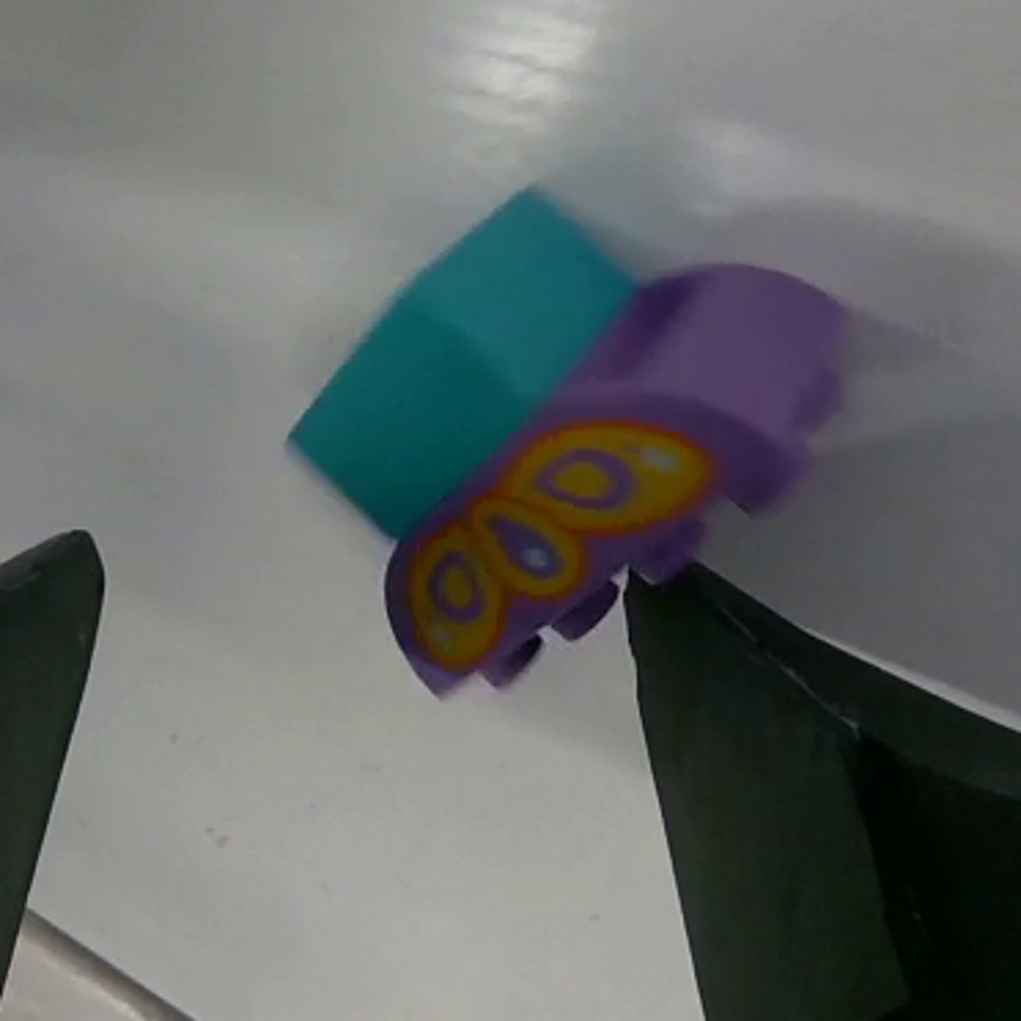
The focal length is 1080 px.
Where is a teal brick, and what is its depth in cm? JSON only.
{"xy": [459, 360], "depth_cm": 11.7}
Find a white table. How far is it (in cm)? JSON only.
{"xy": [50, 102], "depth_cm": 16.3}
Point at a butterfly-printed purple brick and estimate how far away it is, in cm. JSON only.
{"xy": [706, 360], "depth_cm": 11.0}
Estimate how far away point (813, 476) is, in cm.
13.1
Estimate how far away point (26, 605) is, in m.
0.122
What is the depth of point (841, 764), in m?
0.075
